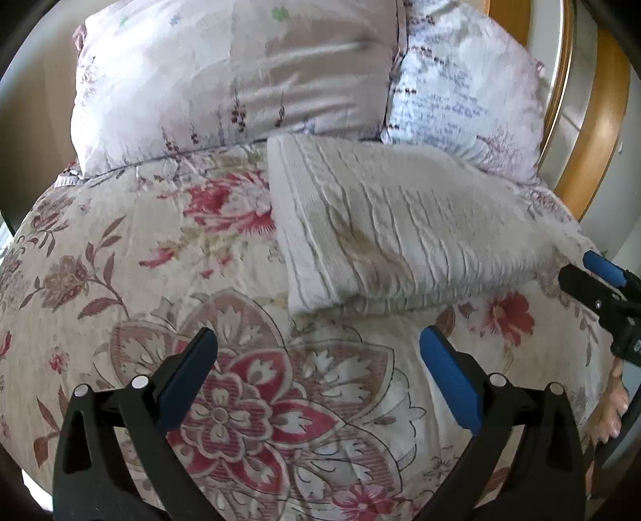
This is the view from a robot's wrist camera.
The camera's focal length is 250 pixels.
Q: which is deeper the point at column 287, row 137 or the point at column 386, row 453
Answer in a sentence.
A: Between the point at column 287, row 137 and the point at column 386, row 453, the one lying at greater depth is the point at column 287, row 137.
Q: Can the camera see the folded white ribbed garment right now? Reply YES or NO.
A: YES
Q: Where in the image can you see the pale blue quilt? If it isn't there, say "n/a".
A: n/a
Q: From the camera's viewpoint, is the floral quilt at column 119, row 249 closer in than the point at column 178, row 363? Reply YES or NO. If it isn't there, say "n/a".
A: NO
